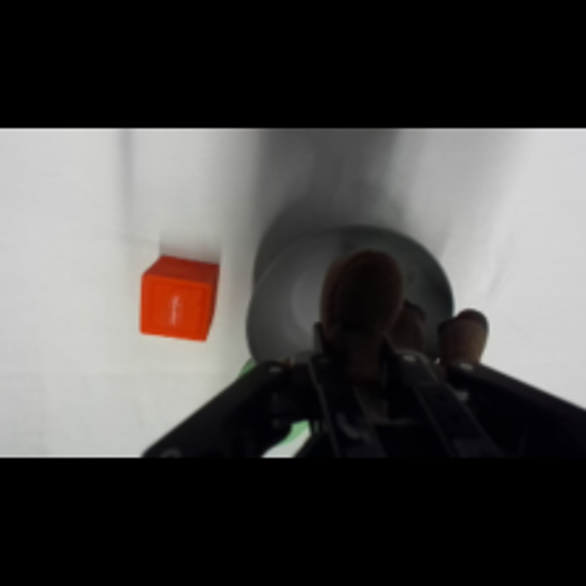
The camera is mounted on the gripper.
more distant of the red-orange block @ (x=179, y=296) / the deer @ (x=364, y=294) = red-orange block
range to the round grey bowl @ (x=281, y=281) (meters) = 0.295
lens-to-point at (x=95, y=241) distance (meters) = 0.285
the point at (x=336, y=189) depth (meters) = 0.282
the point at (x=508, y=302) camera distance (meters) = 0.336
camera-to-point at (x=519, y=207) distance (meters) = 0.299
